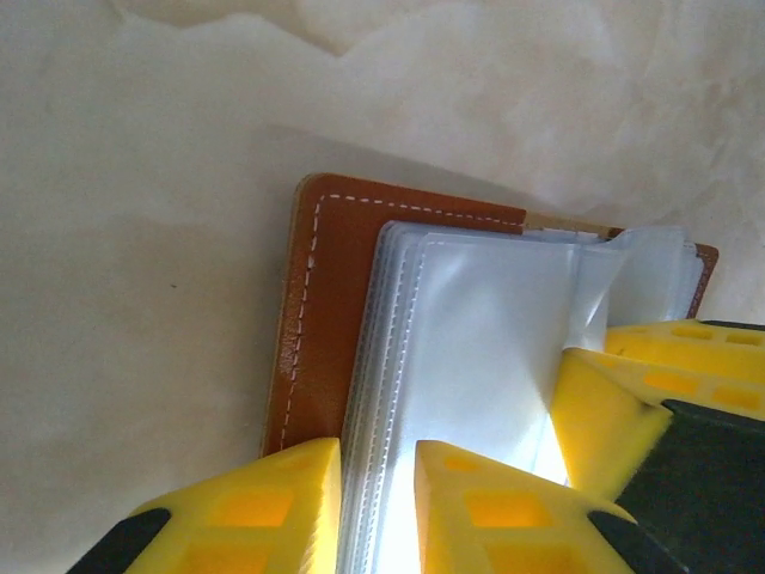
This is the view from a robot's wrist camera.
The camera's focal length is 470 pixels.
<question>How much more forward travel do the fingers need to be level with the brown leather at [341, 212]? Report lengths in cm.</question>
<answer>1.0cm</answer>
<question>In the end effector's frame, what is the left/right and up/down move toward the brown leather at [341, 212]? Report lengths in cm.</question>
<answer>Left: 0.7cm / up: 4.8cm</answer>
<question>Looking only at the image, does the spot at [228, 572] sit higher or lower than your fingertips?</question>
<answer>Lower</answer>
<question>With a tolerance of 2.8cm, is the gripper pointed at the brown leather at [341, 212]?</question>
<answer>No</answer>
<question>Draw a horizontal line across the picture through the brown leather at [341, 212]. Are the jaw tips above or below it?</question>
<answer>Below</answer>
